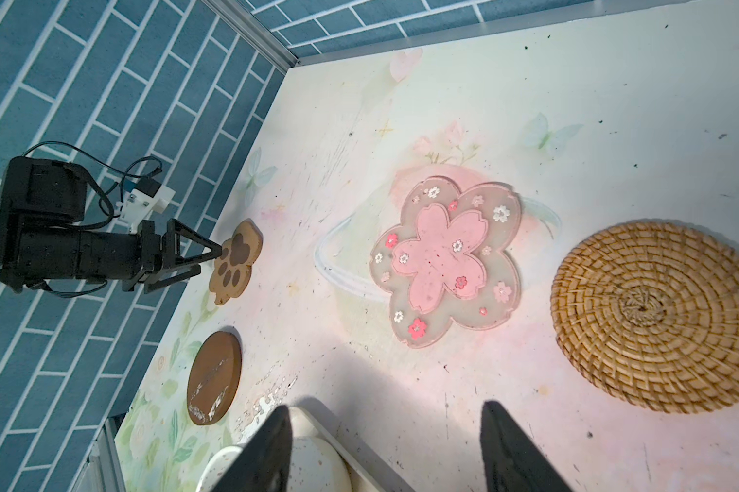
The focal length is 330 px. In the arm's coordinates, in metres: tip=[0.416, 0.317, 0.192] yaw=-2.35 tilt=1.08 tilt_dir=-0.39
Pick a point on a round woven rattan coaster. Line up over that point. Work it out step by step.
Round woven rattan coaster: at (664, 315)
Where the gripper would land: (531, 420)
Error right in the image ≈ 0.088 m
Error up in the image ≈ 0.053 m
Image right, in the arm's axes = (cos(yaw), sin(yaw)) = (cos(-2.35), sin(-2.35)) = (-0.703, -0.711)
Image up, in the arm's axes = (-sin(yaw), cos(yaw)) = (0.711, -0.703)
Move = error right × image right + error up × image up = 0.088 × (-0.703, -0.711) + 0.053 × (0.711, -0.703) = (-0.024, -0.100) m
Target = tip + move = (0.416, 0.317) + (-0.024, -0.100) = (0.392, 0.217) m
Length of the move = √((-0.024)² + (-0.100)²) = 0.103 m
Lined up already (within 0.02 m)? 0.103 ≥ 0.02, so no
